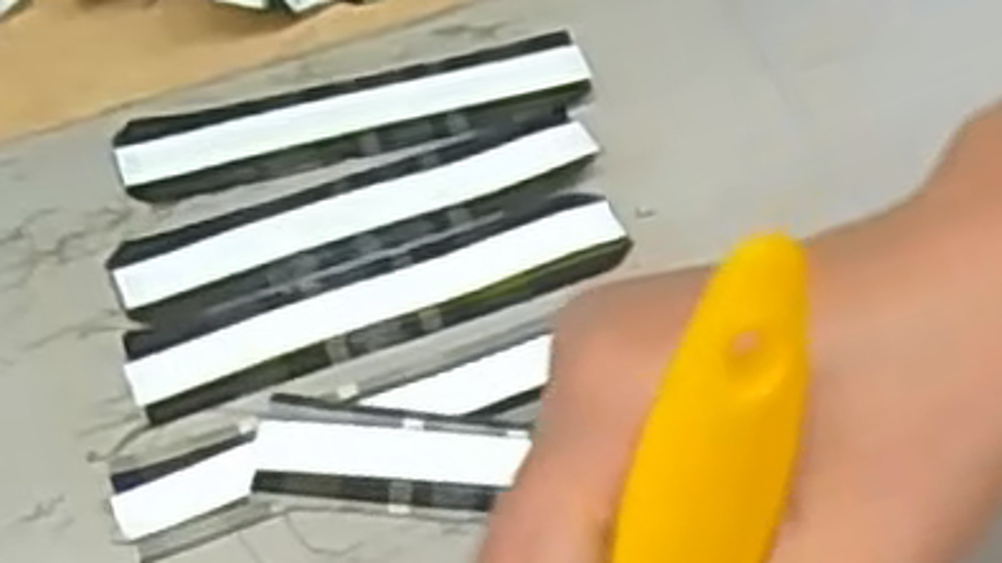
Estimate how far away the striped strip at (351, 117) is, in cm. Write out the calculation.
Edge pixels: (114, 168), (591, 68)
Actual size ≈ 14.7 cm
Apparent size = √((591 − 114)² + (168 − 68)²) = 487 px
Focal length ≈ 1650 px
Depth = focal length × actual size / apparent size = 1650 × 14.7 / 487 = 49.8 cm
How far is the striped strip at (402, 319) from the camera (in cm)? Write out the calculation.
Edge pixels: (133, 399), (619, 223)
Actual size ≈ 14.6 cm
Apparent size = √((619 − 133)² + (399 − 223)²) = 517 px
Depth = focal length × actual size / apparent size = 1650 × 14.6 / 517 = 46.6 cm
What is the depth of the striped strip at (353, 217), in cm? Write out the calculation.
Edge pixels: (115, 285), (584, 127)
Actual size ≈ 14.5 cm
Apparent size = √((584 − 115)² + (285 − 127)²) = 495 px
Depth = focal length × actual size / apparent size = 1650 × 14.5 / 495 = 48.3 cm
